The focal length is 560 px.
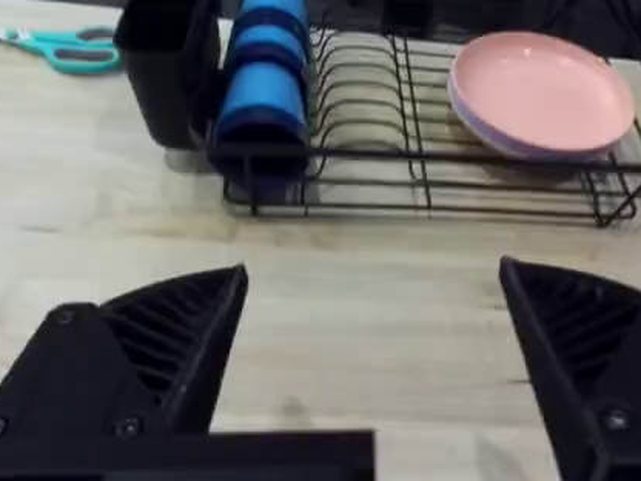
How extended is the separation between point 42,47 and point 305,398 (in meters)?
0.449

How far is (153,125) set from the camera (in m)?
0.459

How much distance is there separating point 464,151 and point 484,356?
215 mm

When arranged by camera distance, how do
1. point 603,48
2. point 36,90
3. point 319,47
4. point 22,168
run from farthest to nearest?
point 603,48 → point 319,47 → point 36,90 → point 22,168

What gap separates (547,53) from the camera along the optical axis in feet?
1.845

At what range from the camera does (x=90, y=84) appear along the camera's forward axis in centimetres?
57.3

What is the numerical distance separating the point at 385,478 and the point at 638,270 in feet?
0.927

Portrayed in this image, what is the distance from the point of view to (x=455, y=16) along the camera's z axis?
219.2 centimetres

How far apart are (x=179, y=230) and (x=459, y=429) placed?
267 millimetres

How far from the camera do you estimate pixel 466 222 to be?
48.9 cm

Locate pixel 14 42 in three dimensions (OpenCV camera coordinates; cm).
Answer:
(-30.9, -20.2, 59.2)

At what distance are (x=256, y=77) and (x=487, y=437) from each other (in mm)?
320

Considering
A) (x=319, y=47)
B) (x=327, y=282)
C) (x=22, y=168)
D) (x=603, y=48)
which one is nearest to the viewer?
(x=327, y=282)

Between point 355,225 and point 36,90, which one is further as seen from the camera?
point 36,90

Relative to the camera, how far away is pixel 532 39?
1.850 feet

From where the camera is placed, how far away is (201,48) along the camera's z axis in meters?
0.449

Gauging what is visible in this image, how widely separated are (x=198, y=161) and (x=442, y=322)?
0.260 m

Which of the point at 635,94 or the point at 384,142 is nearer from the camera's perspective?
the point at 384,142

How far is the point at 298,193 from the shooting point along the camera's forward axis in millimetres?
496

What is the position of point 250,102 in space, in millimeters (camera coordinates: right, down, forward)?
(-52, -104, 428)

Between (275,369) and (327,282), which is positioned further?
(327,282)

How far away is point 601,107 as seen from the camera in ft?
1.729

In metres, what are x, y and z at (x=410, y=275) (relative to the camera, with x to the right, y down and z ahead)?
(0.074, 0.028, 0.456)
